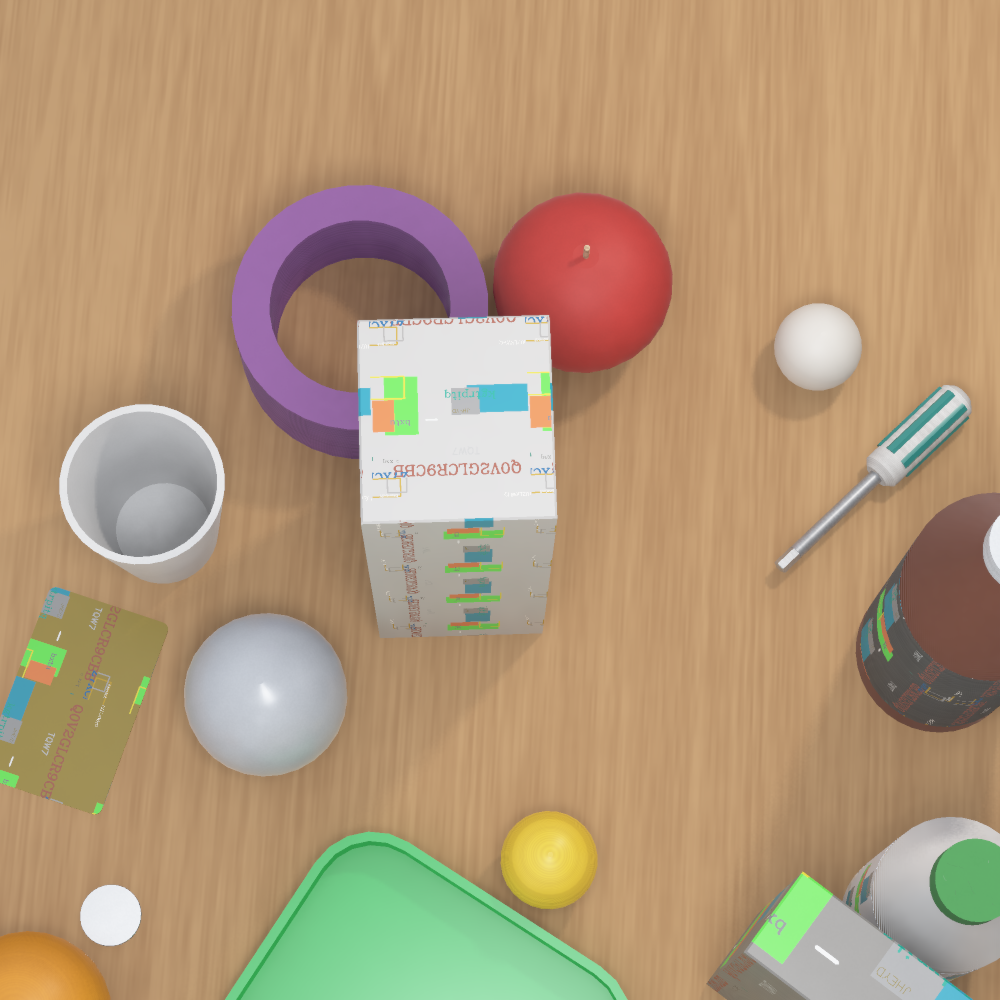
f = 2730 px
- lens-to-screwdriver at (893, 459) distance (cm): 116.5
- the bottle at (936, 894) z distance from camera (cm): 98.7
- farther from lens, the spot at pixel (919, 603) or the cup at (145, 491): cup at (145, 491)
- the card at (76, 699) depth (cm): 115.3
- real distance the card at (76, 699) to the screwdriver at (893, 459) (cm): 36.1
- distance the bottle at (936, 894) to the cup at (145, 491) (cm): 38.9
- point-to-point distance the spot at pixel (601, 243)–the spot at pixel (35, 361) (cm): 25.5
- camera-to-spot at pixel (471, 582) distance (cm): 105.9
